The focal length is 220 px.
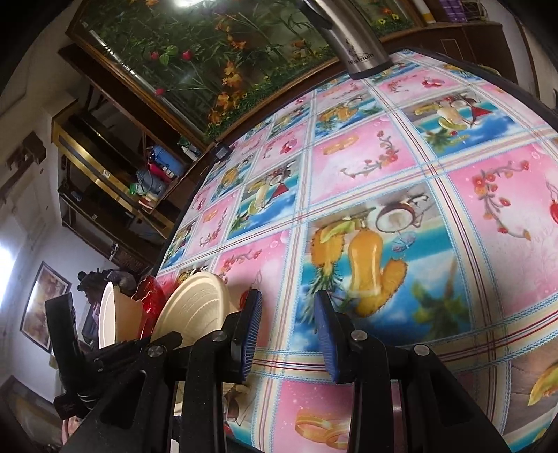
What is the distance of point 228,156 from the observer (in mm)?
668

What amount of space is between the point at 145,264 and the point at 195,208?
387.9cm

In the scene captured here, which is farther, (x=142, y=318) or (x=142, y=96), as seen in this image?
(x=142, y=96)

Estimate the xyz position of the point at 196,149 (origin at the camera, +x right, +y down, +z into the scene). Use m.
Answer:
(-0.708, -0.724, 1.504)

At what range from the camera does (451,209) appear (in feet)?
0.397

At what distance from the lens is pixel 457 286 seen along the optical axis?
0.094m

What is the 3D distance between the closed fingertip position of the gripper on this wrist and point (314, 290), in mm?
41

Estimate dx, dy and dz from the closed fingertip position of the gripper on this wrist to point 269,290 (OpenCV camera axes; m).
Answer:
(-0.016, 0.010, 0.068)

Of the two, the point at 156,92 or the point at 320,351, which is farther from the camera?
the point at 156,92

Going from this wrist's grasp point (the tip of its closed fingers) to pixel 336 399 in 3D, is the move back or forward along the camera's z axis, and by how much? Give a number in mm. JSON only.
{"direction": "back", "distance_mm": 29}

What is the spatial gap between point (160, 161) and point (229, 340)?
1980mm

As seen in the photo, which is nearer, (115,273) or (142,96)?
(142,96)

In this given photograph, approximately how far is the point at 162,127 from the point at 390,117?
6.131 ft

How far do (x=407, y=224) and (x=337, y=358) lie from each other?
116 mm

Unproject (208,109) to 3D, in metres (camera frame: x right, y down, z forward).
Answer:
(-0.559, -0.956, 1.289)

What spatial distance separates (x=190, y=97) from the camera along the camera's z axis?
1.205 meters

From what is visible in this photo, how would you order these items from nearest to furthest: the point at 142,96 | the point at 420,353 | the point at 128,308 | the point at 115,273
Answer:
the point at 420,353, the point at 128,308, the point at 142,96, the point at 115,273

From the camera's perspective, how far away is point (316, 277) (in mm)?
171

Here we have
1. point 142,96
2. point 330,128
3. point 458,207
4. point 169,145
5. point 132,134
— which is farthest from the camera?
point 132,134

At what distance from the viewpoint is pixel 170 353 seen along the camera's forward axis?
7.1 centimetres

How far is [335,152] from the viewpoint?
260 millimetres

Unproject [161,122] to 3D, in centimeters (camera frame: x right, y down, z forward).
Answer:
(-106.5, -102.2, 143.2)

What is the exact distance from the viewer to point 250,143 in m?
0.592

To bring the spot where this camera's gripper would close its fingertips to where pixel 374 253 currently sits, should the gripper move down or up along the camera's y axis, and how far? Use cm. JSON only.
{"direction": "up", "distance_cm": 2.6}

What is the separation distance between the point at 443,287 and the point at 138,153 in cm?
267.9

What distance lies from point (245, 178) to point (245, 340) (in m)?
0.376

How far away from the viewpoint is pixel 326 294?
113 mm
